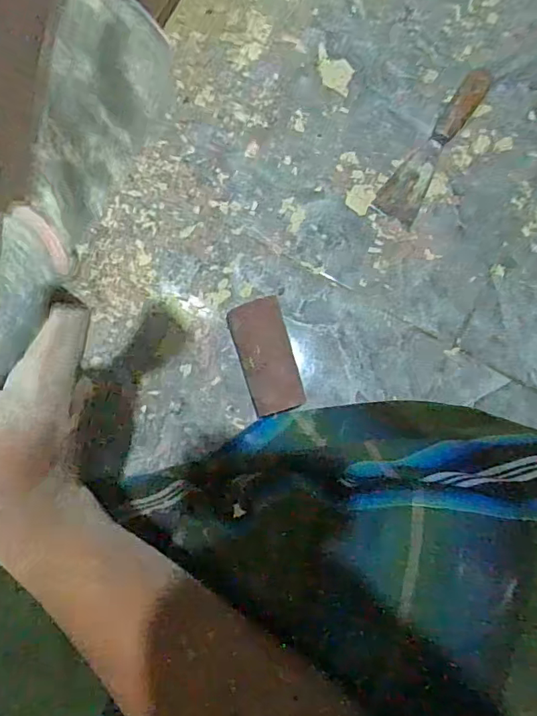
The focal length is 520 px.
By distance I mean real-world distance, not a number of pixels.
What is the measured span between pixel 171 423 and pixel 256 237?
19.5 cm

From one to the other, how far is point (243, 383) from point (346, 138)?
265 millimetres

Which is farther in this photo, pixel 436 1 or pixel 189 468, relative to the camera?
pixel 436 1

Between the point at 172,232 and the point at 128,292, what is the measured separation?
0.236 ft

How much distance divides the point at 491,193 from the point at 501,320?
0.127 m

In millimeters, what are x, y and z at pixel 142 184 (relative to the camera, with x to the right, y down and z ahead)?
(-122, -168, 500)

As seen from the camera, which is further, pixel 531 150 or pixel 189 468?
pixel 531 150

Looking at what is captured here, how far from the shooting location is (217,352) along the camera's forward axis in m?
0.488

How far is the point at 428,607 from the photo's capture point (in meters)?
0.319

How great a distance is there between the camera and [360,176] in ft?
1.669

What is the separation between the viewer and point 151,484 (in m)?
0.449

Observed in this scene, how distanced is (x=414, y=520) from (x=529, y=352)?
24.9 cm

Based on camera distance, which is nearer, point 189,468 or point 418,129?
point 189,468

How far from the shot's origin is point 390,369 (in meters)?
0.490

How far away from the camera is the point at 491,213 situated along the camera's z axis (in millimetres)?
507

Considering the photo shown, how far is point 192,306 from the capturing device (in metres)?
0.490

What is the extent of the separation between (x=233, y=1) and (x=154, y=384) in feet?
1.286

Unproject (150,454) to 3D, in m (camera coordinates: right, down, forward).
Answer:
(-0.109, 0.089, 0.477)

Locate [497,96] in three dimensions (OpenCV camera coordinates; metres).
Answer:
(0.232, -0.265, 0.521)

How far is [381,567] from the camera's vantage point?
342mm

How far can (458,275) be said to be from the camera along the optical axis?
50.3cm
